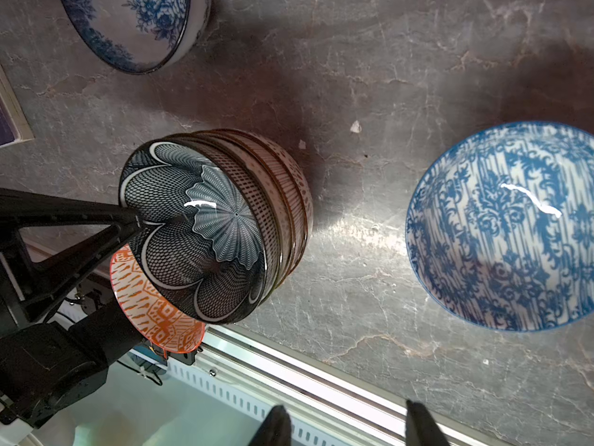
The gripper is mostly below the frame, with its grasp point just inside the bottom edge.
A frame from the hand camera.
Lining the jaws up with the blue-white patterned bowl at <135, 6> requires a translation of 6.5 in left and 5.1 in up.
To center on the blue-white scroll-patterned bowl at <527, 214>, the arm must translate right.
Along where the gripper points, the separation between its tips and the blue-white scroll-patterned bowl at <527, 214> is 5.5 in.
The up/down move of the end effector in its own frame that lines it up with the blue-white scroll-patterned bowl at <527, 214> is 0.3 in up.
